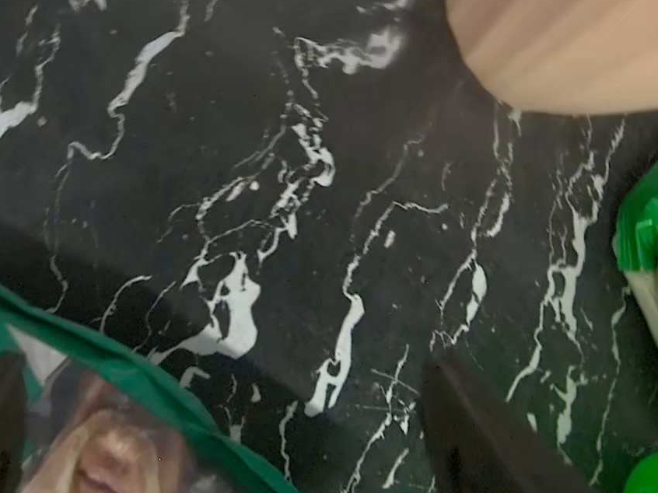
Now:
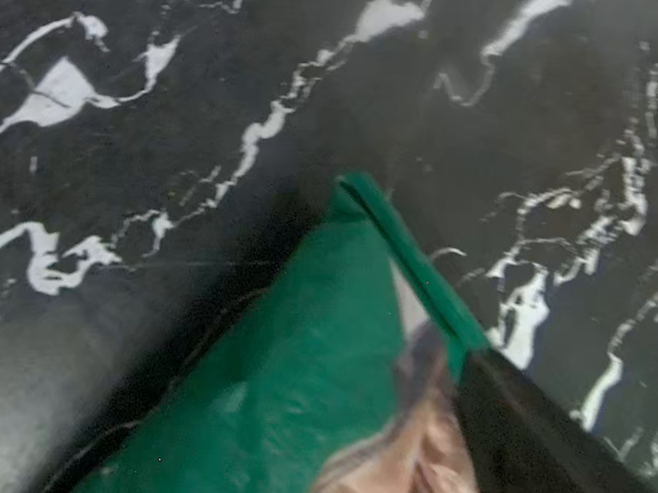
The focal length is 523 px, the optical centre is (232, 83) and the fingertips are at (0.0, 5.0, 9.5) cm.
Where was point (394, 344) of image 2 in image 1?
[24, 395]
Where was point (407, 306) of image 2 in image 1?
[38, 357]
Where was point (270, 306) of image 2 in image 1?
out of view
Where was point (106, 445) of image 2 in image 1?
out of view
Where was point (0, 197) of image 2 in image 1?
out of view
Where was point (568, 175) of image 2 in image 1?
[237, 166]
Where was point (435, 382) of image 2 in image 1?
[90, 408]
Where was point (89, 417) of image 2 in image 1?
out of view
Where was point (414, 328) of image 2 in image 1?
[50, 373]
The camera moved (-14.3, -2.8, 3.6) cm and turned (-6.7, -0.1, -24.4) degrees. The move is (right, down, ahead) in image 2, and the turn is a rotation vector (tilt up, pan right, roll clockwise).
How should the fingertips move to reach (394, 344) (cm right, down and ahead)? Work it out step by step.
Match in image 1: (24, 395)
Lens distortion: small
Corrected for the turn = (24, 395) rotated by (6.7, 0.1, 24.4) degrees = (-57, 214)
Parallax in x = -57 - 394 = -451 px
Pixels from centre = -57 - 232 = -289 px
Depth = (focal length * move right - pixels from centre * move ahead) / parallax = (523 * (-14.3) - (-289) * 3.6) / (-451) = (-7478.9 - (-1040.4)) / (-451) = -6438.5 / (-451) = 14.3 cm
Right of the camera ≈ 4.5 cm
Down from the camera ≈ 6.7 cm
From the fingertips = (right, down, depth) - fingertips = (4.5, 6.7, 14.3) - (0.0, 5.0, 9.5) = (4.5, 1.7, 4.8) cm
Between the fingers? no
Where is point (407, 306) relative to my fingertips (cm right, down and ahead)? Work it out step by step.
Match in image 1: (38, 357)
Lens distortion: small
Corrected for the turn = (38, 357) rotated by (6.7, 0.1, 24.4) degrees = (-32, 187)
Parallax in x = -32 - 407 = -439 px
Pixels from centre = -32 - 232 = -264 px
Depth = (focal length * move right - pixels from centre * move ahead) / parallax = (523 * (-14.3) - (-264) * 3.6) / (-439) = (-7478.9 - (-950.4)) / (-439) = -6528.5 / (-439) = 14.9 cm
Right of the camera ≈ 5.0 cm
Down from the camera ≈ 6.0 cm
From the fingertips = (right, down, depth) - fingertips = (5.0, 6.0, 14.9) - (0.0, 5.0, 9.5) = (5.0, 1.0, 5.4) cm
Between the fingers? no
